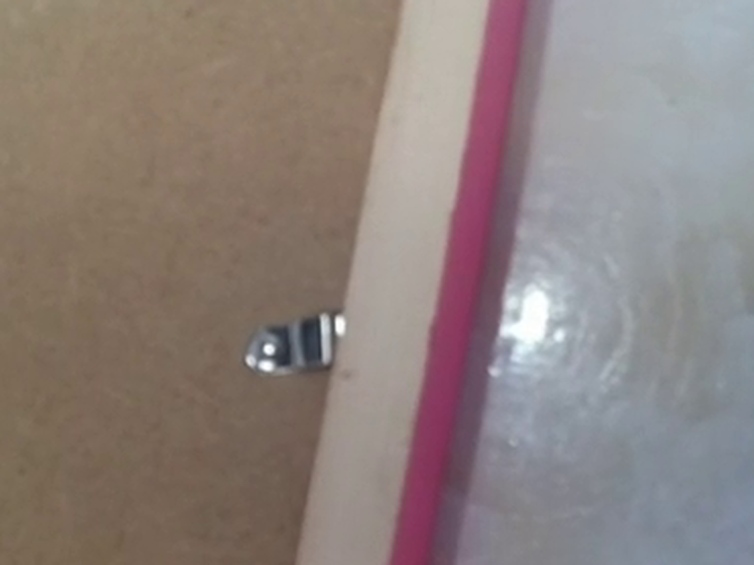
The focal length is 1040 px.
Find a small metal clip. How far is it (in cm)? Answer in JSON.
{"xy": [301, 346], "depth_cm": 16.1}
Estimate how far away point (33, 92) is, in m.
0.188
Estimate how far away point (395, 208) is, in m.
0.151
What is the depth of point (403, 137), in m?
0.152
